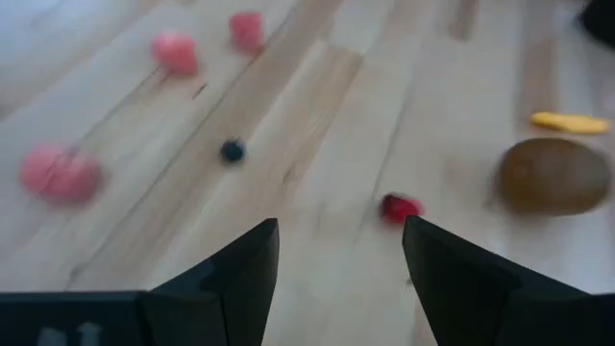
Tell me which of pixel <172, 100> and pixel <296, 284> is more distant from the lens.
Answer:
pixel <172, 100>
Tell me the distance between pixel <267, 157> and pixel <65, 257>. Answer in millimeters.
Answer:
119 millimeters
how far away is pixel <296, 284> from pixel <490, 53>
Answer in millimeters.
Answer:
297 millimeters
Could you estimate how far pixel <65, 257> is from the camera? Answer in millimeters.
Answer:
153 millimeters
